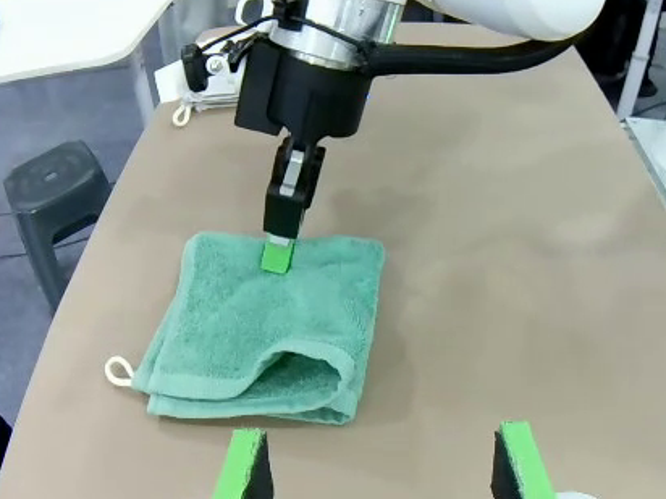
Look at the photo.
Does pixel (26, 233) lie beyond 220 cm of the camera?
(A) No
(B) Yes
A
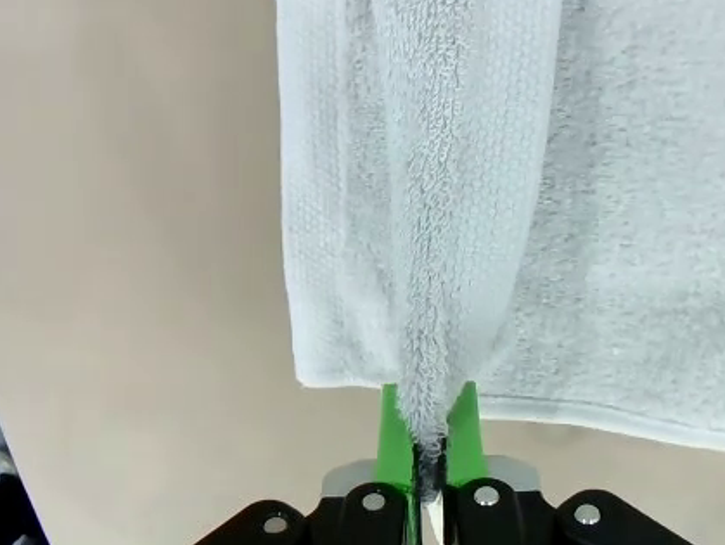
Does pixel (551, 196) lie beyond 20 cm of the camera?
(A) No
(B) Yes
A
